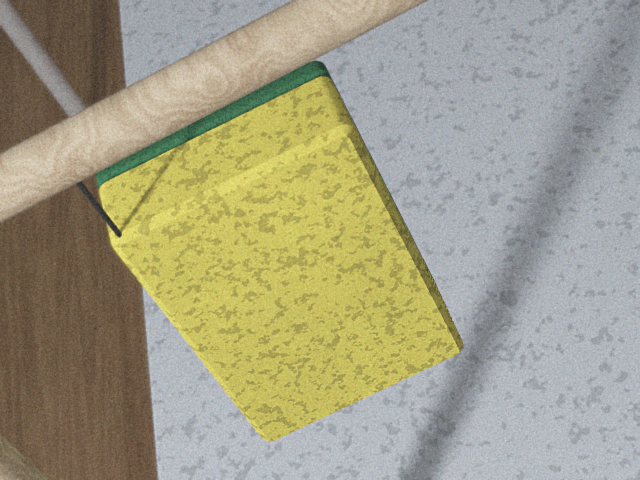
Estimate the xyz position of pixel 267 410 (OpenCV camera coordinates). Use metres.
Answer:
(-0.015, 0.050, 0.399)

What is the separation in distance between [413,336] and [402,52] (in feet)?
1.336

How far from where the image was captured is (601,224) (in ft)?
2.131

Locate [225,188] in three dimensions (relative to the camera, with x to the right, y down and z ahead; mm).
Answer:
(-23, -13, 335)

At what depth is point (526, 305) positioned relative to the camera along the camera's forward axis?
25.07 inches

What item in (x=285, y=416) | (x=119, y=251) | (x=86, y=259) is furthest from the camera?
(x=86, y=259)

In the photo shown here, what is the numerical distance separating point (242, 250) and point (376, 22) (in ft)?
0.246

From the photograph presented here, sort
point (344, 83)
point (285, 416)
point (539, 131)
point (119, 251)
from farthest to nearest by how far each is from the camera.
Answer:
point (344, 83)
point (539, 131)
point (285, 416)
point (119, 251)

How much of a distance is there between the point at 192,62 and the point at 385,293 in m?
0.100

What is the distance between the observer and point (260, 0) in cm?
85.5

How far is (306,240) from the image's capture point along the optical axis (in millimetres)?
354

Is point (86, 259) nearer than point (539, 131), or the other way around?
point (539, 131)

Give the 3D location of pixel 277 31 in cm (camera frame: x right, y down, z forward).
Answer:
(-1.0, -4.7, 30.5)

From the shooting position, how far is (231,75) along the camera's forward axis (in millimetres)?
306

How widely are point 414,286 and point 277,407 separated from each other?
0.057 m

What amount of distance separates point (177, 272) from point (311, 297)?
0.134ft

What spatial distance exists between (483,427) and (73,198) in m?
1.358

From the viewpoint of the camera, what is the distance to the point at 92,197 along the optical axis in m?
0.327

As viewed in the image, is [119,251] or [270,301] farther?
[270,301]

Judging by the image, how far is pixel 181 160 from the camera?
34.6 centimetres

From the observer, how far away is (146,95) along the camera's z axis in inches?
12.12

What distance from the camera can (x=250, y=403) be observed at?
0.394m

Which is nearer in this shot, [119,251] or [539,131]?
[119,251]
